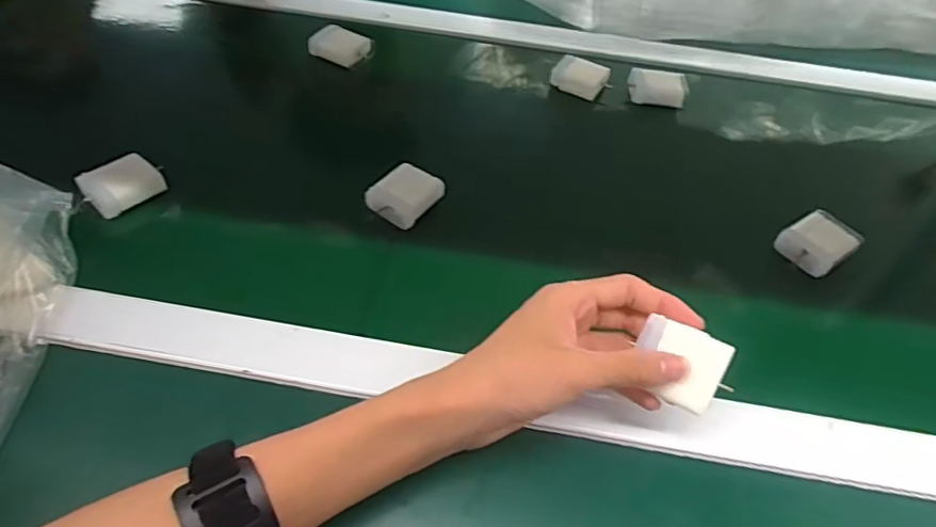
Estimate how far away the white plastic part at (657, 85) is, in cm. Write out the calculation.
Endpoints: (627, 83), (688, 90)
Actual size ~ 6.0 cm
Size in pixels = sqrt((688 - 627)**2 + (90 - 83)**2) = 61 px
Focal length ~ 620 px
Depth = focal length * actual size / size in pixels = 620 * 6.0 / 61 = 61.0 cm
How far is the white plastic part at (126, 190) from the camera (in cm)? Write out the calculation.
Endpoints: (84, 200), (152, 164)
Actual size ~ 5.7 cm
Size in pixels = sqrt((152 - 84)**2 + (200 - 164)**2) = 77 px
Depth = focal length * actual size / size in pixels = 620 * 5.7 / 77 = 45.9 cm
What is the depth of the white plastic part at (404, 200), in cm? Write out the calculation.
Endpoints: (381, 216), (426, 172)
Actual size ~ 4.9 cm
Size in pixels = sqrt((426 - 381)**2 + (216 - 172)**2) = 63 px
Depth = focal length * actual size / size in pixels = 620 * 4.9 / 63 = 48.2 cm
